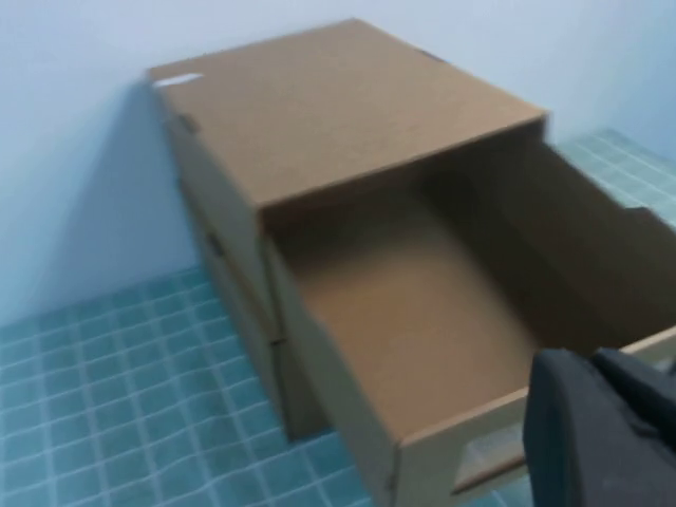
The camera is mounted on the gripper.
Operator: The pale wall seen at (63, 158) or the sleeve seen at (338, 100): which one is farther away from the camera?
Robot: The pale wall.
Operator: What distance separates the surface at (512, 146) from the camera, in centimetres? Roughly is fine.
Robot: Roughly 57 centimetres.
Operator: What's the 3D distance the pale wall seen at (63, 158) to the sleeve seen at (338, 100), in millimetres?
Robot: Roughly 306 millimetres.
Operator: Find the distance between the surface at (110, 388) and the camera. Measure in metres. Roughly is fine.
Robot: Roughly 0.70 metres.
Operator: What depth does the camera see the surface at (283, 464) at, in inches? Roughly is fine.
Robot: Roughly 24 inches.
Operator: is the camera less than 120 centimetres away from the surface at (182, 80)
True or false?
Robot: True.
